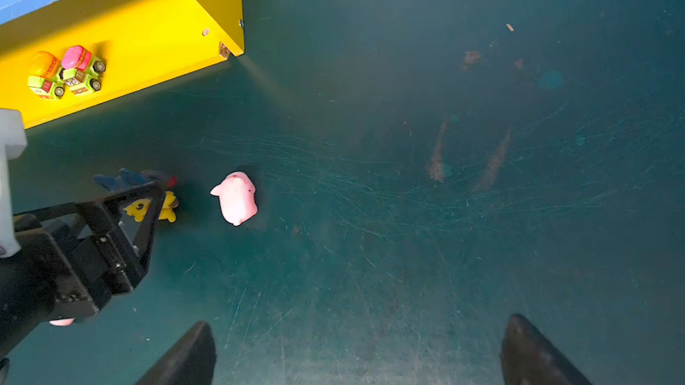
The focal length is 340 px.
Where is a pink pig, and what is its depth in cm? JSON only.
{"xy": [236, 190], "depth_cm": 31.5}
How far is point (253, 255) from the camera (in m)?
0.32
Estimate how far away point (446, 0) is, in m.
0.35
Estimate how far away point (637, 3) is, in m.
0.30
